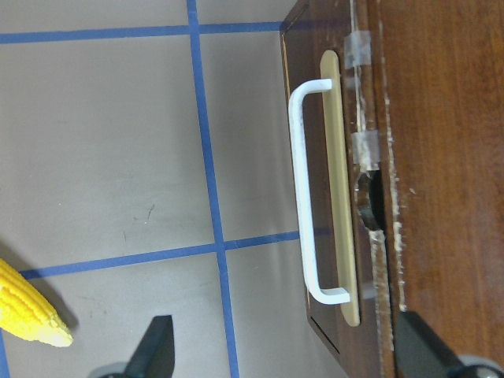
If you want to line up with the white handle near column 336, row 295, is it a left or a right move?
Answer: right
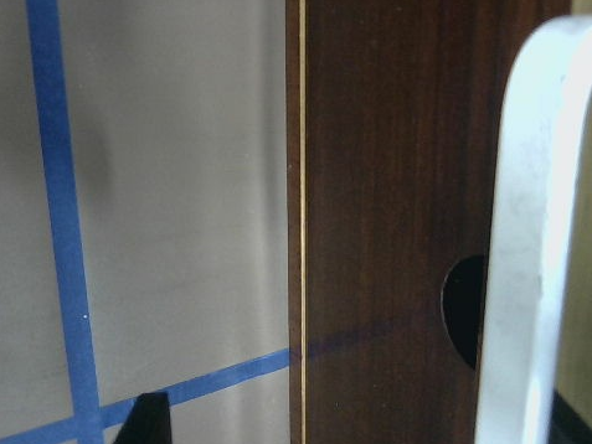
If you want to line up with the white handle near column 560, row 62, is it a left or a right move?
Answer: right
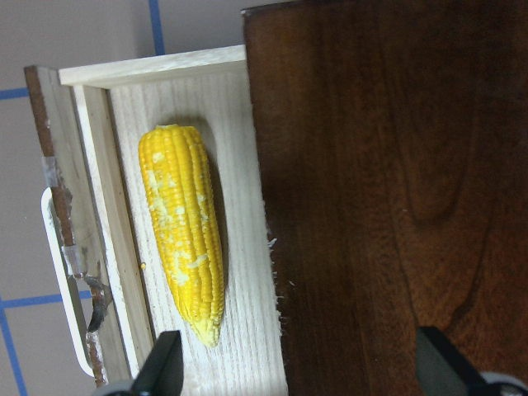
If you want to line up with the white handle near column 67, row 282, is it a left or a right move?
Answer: left
